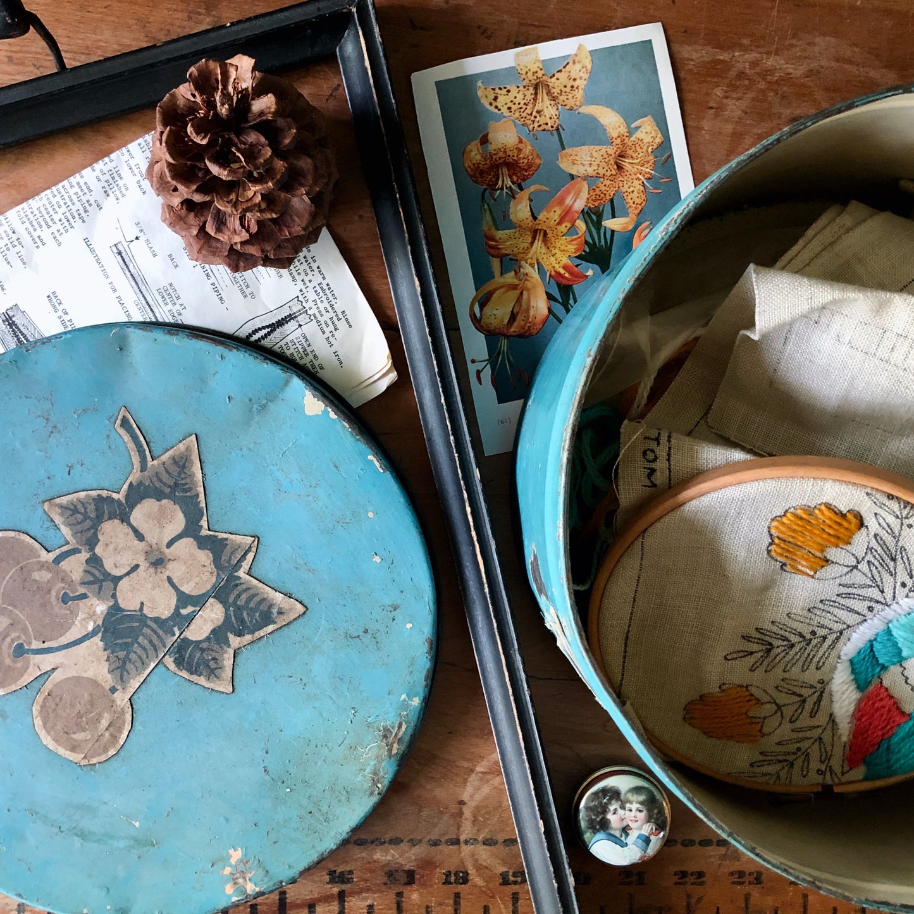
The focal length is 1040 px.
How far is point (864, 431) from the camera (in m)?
0.415
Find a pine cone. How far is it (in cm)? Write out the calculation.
Pixel: (241, 166)
Opposite edges: (209, 61), (272, 266)
Size in pixels = √((272 − 209)² + (266 − 61)²) = 214 px
Physical size ≈ 8.7 cm
Depth = focal length × physical size / size in pixels = 1040 × 8.7 / 214 = 42.3 cm
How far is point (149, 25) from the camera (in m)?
0.477
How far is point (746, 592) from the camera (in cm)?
39.4
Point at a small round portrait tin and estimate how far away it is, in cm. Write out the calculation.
Pixel: (622, 815)
Opposite edges: (597, 771), (646, 859)
Size in pixels = √((646 − 597)² + (859 − 771)²) = 101 px
Physical size ≈ 4.5 cm
Depth = focal length × physical size / size in pixels = 1040 × 4.5 / 101 = 46.3 cm
